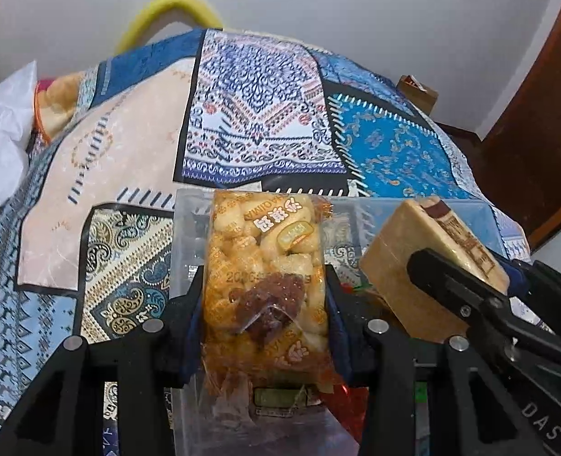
Operator: At what distance from the camera does the patchwork quilt at x=258, y=126 appear? (Unit: mm)
Robot: 286mm
Operator: So how far away from us is the spot at x=46, y=308 in this picture? (Unit: mm)
Robot: 159mm
Operator: Depth difference? the spot at x=93, y=131 vs. the spot at x=386, y=294. (Unit: mm)
Robot: 104mm
Operator: Estimate how far from the lens the spot at x=45, y=338 is. (Unit: mm)
Robot: 148mm
